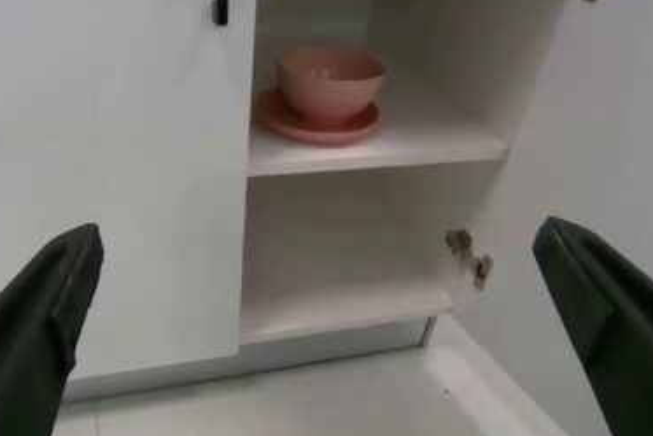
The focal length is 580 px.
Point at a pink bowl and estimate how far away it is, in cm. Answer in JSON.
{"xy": [331, 98], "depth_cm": 69.8}
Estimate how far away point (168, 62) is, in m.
0.534
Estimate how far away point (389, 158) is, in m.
0.705
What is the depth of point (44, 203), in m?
0.590
